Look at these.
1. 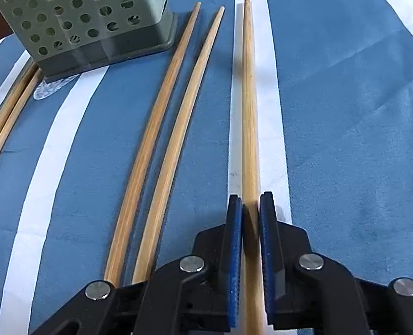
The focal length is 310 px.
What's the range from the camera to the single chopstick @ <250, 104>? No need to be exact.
17 cm

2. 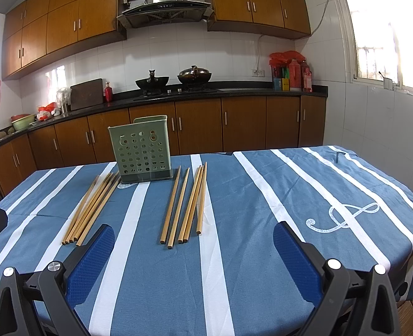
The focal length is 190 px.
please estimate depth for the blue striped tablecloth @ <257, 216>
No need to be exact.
31 cm

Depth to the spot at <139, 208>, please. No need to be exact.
34 cm

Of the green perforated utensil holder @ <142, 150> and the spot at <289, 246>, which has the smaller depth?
the spot at <289, 246>

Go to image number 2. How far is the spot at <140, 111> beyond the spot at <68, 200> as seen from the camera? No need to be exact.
107 cm

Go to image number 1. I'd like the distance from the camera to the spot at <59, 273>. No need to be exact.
14 cm

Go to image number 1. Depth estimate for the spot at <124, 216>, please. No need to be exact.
14 cm

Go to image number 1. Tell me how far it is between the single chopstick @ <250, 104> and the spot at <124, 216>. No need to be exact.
9 cm

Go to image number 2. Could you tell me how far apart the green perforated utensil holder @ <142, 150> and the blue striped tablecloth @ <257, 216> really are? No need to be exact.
28 cm

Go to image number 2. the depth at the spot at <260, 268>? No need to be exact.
21 cm

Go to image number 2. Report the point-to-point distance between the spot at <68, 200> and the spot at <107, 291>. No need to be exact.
29 cm

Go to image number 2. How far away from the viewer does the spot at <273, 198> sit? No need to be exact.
35 cm

